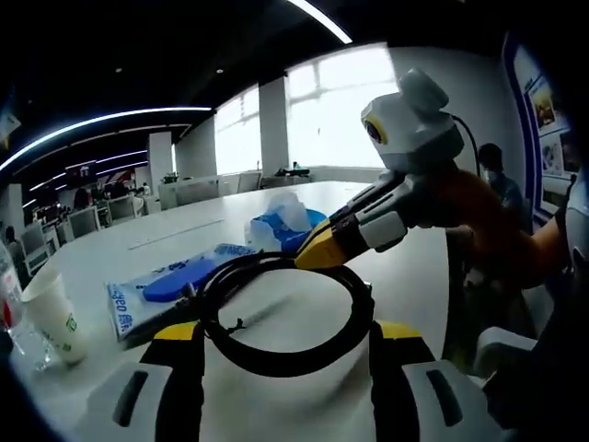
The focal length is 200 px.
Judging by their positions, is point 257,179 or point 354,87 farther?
point 257,179

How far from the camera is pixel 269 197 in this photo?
3.243 ft

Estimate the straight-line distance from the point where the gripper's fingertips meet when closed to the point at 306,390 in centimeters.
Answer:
6.3

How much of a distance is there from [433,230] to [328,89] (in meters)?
2.720

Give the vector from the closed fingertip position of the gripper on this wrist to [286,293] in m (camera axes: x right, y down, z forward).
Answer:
(-0.004, 0.019, 0.094)

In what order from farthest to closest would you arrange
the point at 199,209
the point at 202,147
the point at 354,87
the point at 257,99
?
the point at 202,147 > the point at 257,99 > the point at 354,87 > the point at 199,209

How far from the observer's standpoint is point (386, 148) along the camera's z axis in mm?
134

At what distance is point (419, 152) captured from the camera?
100mm

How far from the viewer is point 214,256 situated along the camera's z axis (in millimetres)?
288

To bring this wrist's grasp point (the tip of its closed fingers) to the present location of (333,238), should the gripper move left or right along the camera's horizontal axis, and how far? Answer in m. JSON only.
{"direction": "right", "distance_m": 0.034}

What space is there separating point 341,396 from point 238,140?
4312mm

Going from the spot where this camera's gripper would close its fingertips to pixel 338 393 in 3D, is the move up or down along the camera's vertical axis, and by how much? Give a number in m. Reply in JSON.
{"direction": "down", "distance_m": 0.058}

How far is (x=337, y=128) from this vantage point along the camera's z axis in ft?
7.543

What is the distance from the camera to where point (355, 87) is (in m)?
1.907

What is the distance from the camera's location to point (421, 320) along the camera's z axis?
0.480ft

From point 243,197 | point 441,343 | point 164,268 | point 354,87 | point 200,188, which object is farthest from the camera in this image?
point 354,87

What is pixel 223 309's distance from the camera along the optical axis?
191 millimetres

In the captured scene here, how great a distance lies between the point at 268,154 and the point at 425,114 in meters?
3.388

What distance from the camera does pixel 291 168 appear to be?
275.4cm

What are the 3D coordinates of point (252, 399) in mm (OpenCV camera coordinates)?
(-27, 112, 95)

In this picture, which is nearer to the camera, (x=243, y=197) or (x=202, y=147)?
(x=243, y=197)

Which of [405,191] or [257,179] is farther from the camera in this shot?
[257,179]

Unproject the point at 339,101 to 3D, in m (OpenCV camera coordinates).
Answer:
(0.635, -1.777, 2.142)

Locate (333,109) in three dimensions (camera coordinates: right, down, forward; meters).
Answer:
(0.568, -1.702, 2.237)

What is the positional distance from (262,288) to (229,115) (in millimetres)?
4713

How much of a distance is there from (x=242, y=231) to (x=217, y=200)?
2.386 ft

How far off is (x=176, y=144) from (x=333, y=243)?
6.982 meters
